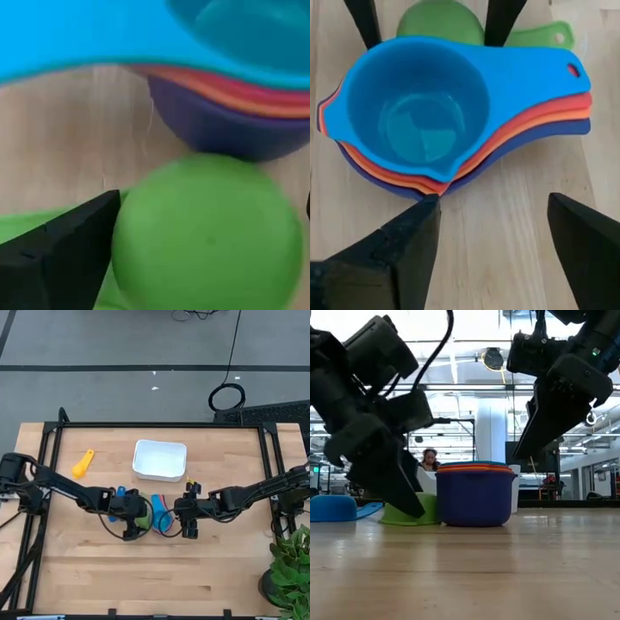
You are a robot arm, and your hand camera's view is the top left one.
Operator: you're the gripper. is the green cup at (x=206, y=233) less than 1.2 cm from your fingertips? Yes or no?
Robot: No.
